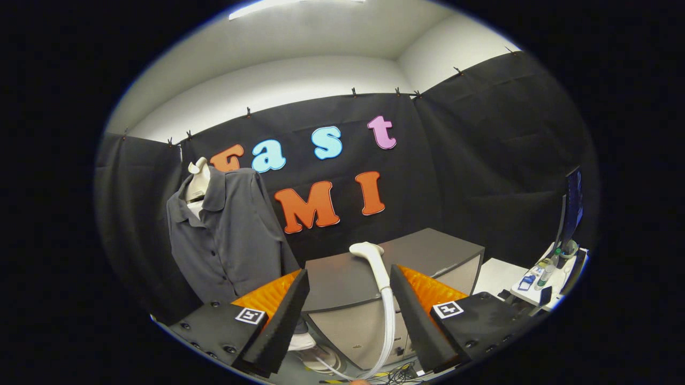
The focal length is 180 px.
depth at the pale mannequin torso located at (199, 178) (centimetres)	37.6
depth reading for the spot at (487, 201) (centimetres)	84.4
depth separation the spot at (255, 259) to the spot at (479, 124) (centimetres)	35.3
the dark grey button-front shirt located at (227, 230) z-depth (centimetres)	39.8
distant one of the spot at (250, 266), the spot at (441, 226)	spot at (441, 226)
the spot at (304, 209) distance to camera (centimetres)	107.8
